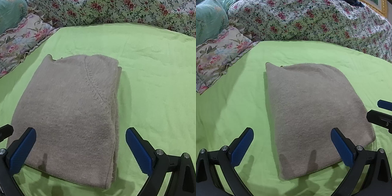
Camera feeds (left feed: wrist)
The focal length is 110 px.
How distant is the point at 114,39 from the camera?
1.166 ft

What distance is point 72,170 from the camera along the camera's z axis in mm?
138

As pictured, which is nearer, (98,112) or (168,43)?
(98,112)

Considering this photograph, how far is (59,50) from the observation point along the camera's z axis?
0.40 meters

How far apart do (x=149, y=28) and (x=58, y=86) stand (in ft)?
1.34

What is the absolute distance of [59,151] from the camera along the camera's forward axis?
15.2 cm

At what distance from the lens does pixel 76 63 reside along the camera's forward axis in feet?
0.83

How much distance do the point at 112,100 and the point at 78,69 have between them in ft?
0.35

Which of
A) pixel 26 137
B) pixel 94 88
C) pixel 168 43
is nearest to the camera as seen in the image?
pixel 26 137

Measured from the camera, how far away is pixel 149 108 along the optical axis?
21.3 centimetres

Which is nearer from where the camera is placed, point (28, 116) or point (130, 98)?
point (28, 116)

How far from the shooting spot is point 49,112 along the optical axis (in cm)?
17.8

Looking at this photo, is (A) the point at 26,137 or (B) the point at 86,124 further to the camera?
(B) the point at 86,124

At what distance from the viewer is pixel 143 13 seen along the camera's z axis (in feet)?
1.10

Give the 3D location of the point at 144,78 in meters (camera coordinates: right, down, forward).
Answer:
(0.114, -0.046, 0.256)

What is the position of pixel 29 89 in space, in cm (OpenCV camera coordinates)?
(-15.1, -1.8, 21.5)

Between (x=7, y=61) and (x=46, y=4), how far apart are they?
1.269 feet

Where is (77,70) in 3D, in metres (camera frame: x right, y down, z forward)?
(-0.043, -0.061, 0.235)

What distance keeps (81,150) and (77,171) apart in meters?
0.04

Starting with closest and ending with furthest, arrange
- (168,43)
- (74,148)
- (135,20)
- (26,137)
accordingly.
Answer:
(26,137), (74,148), (168,43), (135,20)

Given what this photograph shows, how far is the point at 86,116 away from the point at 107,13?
0.47 meters

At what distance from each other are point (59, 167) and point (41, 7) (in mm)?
739

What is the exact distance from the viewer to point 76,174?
0.443ft
